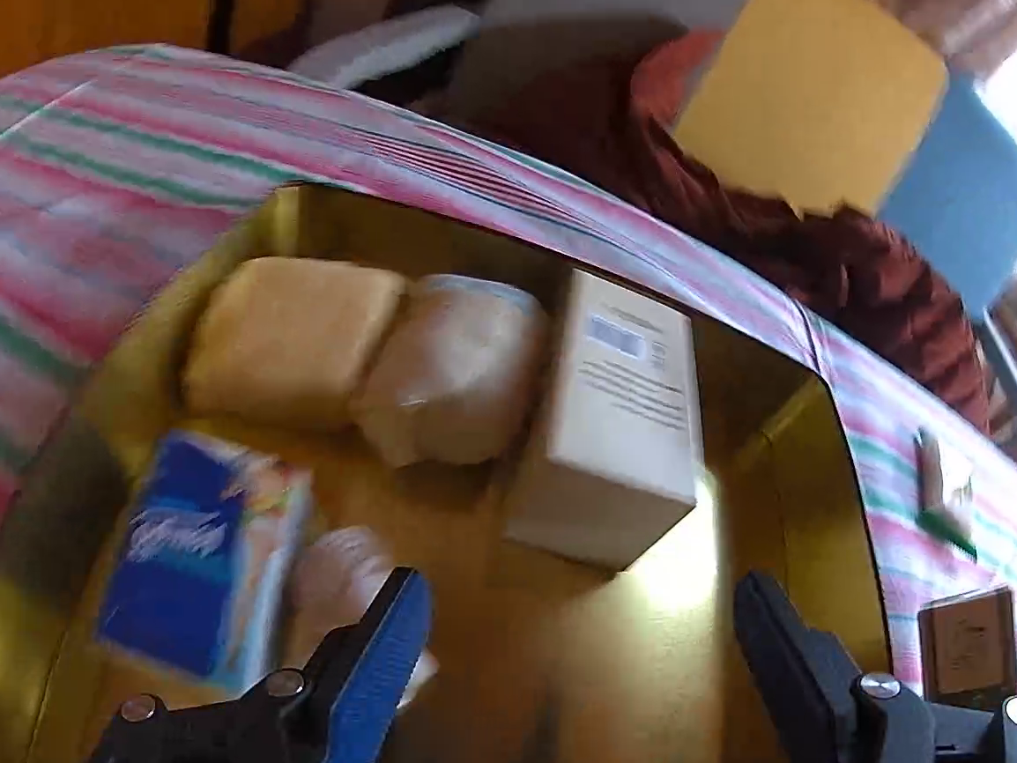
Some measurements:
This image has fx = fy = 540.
The white box — real length in inches? Tell me briefly.

close to 4.2 inches

Hey, which is nearer the camera, the white box or the striped cloth? Tell me briefly.

The white box, by the look of it.

Report the depth value at the blue tissue pack. Report lengths in inches. Answer in a sentence.

The blue tissue pack sits about 5.1 inches away.

